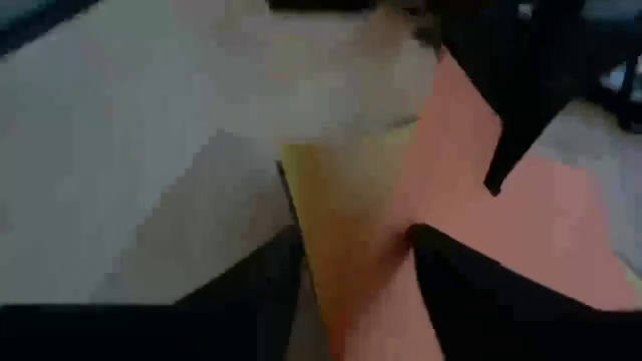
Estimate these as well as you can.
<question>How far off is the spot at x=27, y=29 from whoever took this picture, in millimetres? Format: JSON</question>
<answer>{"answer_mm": 199}</answer>
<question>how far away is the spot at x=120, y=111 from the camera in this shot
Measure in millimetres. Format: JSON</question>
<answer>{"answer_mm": 187}</answer>
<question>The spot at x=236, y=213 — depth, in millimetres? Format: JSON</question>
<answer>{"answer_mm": 174}</answer>
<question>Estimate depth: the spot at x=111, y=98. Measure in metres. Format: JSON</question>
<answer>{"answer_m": 0.190}</answer>
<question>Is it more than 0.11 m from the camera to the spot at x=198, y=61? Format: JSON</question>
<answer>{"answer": true}</answer>
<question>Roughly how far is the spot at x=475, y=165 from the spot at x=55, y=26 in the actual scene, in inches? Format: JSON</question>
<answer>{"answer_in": 10.5}</answer>
